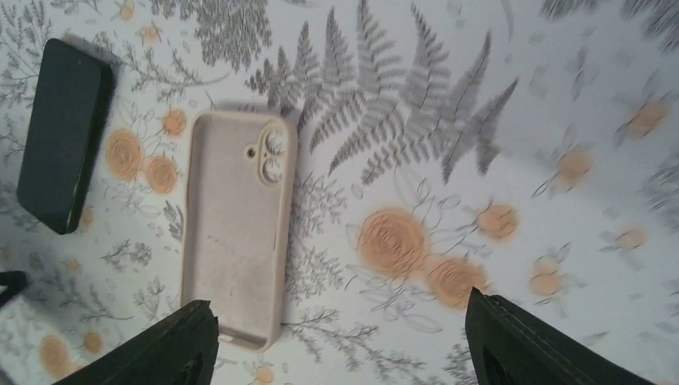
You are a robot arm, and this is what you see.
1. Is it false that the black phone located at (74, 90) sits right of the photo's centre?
yes
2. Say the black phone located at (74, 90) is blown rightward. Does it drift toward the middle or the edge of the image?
the middle
